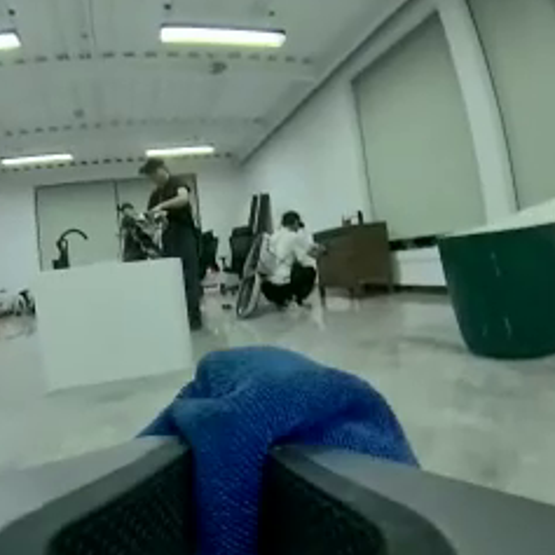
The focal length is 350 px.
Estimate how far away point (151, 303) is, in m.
1.712
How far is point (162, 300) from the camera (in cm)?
173.2
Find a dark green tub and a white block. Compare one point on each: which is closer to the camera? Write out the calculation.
Dark green tub: pixel (546, 275), depth ≈ 102.7 cm
White block: pixel (115, 321), depth ≈ 165.2 cm
Compare the depths: 102.7 < 165.2
Closer: dark green tub
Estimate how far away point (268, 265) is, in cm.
329.1
